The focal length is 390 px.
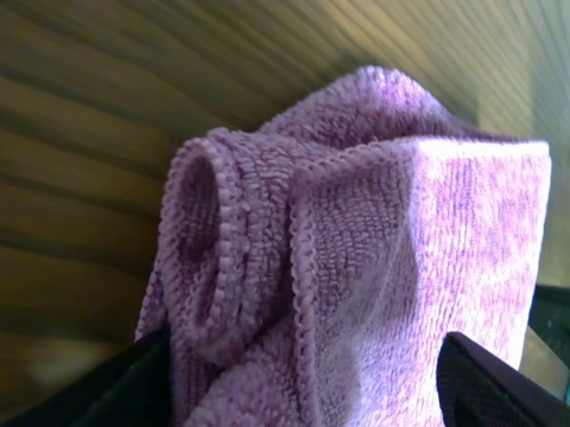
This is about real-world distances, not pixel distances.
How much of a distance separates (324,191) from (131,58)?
0.174ft

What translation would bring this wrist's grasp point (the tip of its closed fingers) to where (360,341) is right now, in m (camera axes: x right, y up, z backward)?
(0.017, -0.001, -0.009)

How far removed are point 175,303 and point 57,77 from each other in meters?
0.052

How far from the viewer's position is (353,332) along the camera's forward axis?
10.1 cm

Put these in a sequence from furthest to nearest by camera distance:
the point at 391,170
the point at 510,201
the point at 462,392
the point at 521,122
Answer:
the point at 521,122, the point at 510,201, the point at 391,170, the point at 462,392

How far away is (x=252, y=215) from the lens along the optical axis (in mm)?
84

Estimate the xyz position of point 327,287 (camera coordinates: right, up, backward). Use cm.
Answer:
(1.0, -1.8, -9.2)

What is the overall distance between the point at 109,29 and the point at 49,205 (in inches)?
1.56

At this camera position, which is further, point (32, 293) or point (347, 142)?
point (347, 142)

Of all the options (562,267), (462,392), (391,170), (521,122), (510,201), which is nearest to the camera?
(462,392)

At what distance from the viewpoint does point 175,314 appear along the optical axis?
0.283 feet

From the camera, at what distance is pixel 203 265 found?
0.088 m

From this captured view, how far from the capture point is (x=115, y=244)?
0.297 feet

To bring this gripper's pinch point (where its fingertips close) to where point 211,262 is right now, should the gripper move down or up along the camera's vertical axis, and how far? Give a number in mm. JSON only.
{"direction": "up", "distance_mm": 23}

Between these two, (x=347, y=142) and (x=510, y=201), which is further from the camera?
(x=510, y=201)

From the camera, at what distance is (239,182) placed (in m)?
0.083

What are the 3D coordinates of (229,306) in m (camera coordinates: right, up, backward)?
(-0.012, -0.020, -0.082)

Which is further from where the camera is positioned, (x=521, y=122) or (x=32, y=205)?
(x=521, y=122)

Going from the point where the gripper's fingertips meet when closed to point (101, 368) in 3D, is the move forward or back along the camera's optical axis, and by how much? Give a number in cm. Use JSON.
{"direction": "back", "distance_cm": 2.3}

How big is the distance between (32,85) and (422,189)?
98 mm

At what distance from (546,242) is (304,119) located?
25.9 centimetres

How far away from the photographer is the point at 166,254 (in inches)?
3.41

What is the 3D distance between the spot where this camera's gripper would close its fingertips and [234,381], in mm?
19

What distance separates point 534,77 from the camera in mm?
226

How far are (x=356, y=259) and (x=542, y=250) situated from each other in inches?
9.79

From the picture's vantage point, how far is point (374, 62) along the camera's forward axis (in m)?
0.136

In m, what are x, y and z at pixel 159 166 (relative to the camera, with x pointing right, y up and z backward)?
(-0.030, 0.011, -0.094)
